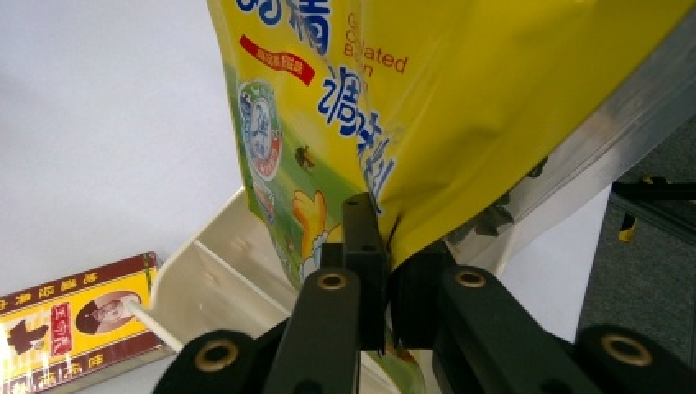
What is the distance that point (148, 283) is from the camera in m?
0.208

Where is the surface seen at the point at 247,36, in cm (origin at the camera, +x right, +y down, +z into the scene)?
(-2.9, -4.7, 10.3)

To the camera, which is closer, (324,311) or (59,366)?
(324,311)

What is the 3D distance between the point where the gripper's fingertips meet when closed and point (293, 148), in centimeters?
3.5

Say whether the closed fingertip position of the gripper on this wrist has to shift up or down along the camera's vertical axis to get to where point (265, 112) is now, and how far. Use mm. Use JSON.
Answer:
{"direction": "up", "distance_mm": 35}

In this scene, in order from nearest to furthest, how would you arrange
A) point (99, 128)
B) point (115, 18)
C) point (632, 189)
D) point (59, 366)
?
point (59, 366), point (99, 128), point (115, 18), point (632, 189)

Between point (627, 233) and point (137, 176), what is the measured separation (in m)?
1.375

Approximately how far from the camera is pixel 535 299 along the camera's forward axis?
0.260 m

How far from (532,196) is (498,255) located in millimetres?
39

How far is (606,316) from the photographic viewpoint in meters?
0.983

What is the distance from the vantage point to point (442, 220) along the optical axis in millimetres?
73

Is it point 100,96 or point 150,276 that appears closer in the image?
point 150,276

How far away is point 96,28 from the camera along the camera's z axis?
352 mm

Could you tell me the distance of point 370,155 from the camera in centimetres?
8.7

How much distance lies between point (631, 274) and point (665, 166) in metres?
0.542

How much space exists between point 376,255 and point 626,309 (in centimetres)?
125.4

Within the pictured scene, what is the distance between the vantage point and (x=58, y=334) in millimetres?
189

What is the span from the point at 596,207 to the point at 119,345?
36.8 cm

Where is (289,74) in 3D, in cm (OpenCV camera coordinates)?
(-1.6, -3.4, 9.8)

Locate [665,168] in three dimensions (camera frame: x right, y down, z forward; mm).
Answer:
(1179, -106, 1312)

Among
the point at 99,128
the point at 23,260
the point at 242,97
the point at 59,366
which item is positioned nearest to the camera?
the point at 242,97

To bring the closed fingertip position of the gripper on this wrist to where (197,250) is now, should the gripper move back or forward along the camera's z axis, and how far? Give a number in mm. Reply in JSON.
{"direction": "forward", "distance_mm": 85}

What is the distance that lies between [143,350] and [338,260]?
16.3 cm

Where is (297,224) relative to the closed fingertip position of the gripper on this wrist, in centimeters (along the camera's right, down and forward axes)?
(-2.9, 0.5, 3.5)

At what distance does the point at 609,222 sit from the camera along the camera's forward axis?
1.155 metres

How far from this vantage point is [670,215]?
1.165 metres
